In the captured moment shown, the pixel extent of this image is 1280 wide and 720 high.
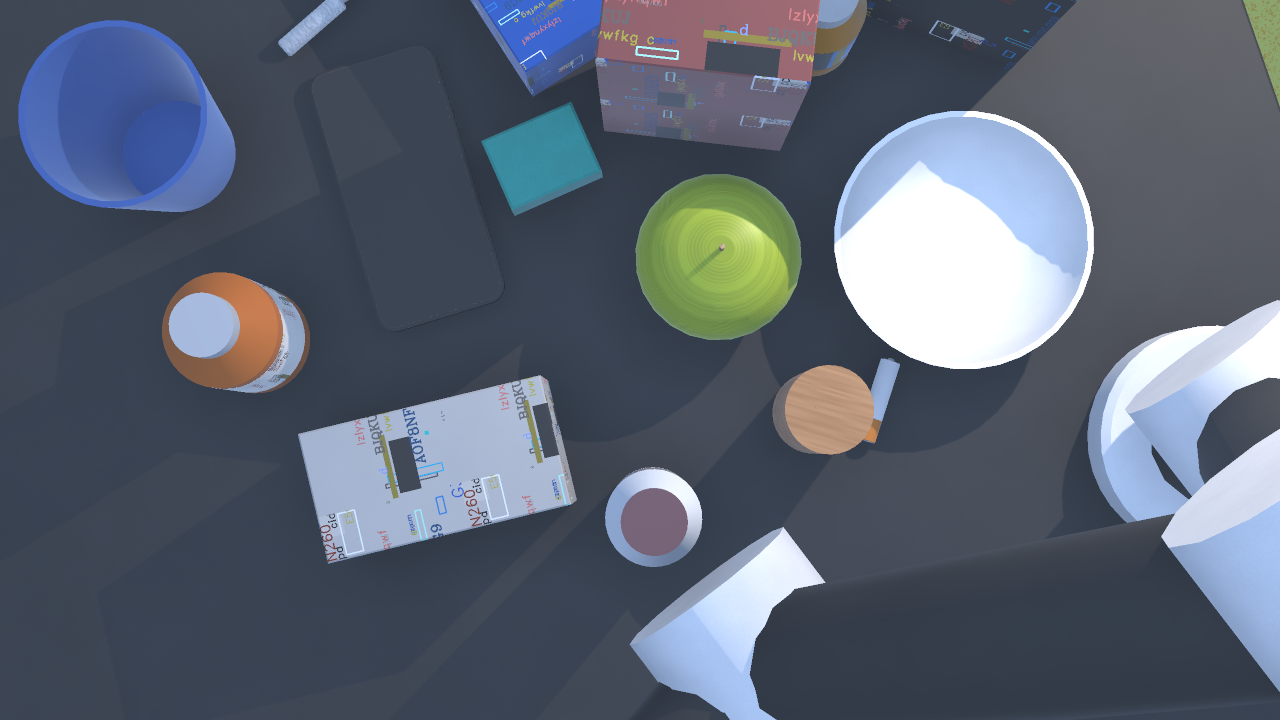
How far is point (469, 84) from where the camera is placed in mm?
936

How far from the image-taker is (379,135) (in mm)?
927

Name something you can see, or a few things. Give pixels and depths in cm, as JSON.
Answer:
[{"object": "box", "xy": [705, 68], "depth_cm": 76.1}, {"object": "battery", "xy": [881, 394], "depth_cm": 91.7}]

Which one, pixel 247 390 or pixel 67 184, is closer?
pixel 67 184

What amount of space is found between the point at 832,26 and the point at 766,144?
8.5 cm

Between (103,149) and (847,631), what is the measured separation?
46.6 cm

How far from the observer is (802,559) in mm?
795

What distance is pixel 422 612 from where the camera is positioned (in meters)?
0.923

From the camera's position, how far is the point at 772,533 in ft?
2.669

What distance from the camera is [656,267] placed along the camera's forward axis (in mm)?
866

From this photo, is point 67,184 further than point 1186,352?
No

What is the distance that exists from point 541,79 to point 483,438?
0.635ft

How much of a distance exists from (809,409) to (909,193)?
0.496ft

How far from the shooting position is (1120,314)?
0.930m

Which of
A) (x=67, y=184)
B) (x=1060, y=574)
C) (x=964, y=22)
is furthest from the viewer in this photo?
(x=964, y=22)

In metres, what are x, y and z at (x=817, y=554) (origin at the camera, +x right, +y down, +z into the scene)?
(0.093, 0.102, 0.924)

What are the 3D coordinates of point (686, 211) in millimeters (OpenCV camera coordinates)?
(23, -73, 861)

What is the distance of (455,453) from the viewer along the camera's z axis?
853 mm
